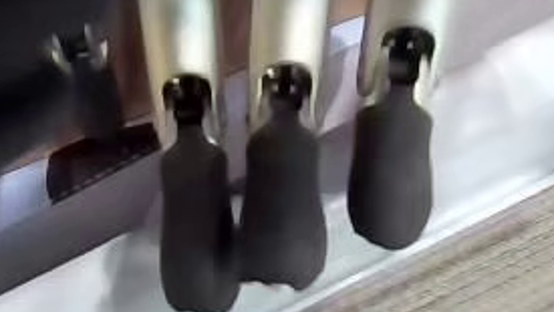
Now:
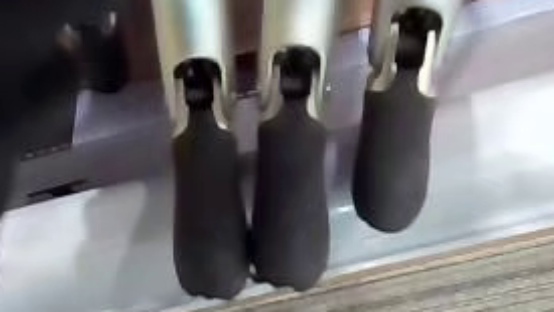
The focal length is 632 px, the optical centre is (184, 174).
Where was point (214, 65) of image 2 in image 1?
moved
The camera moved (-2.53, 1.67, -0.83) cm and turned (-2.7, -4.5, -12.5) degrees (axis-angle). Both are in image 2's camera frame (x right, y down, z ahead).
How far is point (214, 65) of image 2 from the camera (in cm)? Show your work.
In image 1: it moved, so can't triangulate
Depth ≈ 10.7 cm
